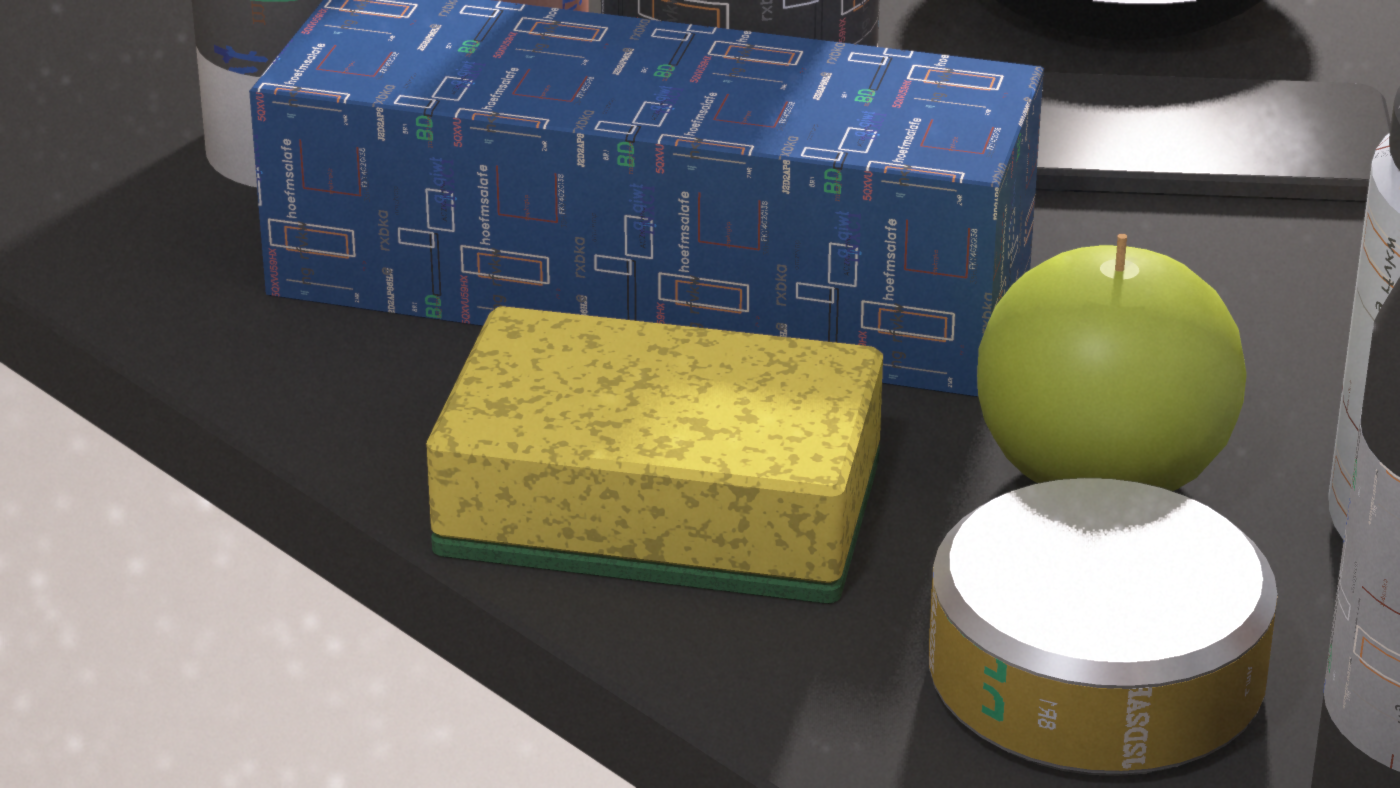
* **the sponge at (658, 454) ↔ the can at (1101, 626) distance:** 13 centimeters
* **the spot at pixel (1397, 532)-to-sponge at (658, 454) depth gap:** 14 centimeters
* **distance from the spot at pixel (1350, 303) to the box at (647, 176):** 22 centimeters
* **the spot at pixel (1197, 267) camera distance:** 100 centimeters
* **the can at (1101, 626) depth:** 79 centimeters
